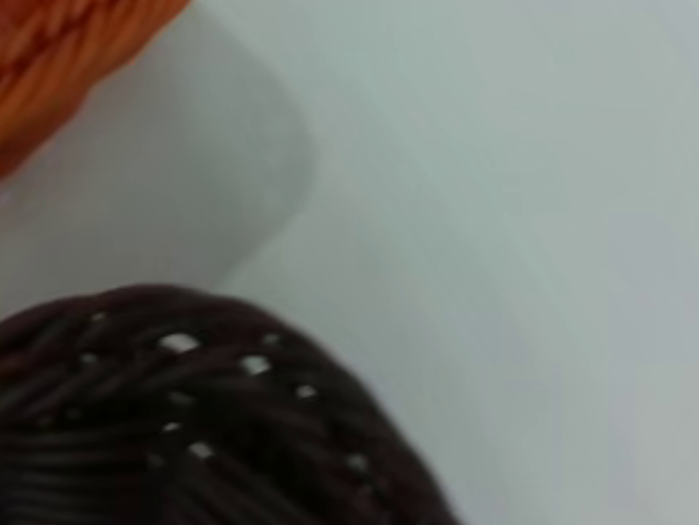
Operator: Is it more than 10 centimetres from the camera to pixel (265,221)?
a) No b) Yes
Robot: b) Yes
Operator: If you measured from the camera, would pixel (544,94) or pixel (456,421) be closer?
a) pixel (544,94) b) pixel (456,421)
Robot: b) pixel (456,421)
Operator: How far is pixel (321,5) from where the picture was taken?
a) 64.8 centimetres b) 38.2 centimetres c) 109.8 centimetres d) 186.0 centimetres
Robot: b) 38.2 centimetres
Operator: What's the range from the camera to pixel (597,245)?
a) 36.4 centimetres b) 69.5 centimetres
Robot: a) 36.4 centimetres
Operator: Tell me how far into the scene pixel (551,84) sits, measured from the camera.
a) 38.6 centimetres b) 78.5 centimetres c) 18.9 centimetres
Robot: a) 38.6 centimetres
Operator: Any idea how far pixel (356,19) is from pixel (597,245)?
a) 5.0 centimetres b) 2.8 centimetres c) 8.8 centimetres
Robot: c) 8.8 centimetres
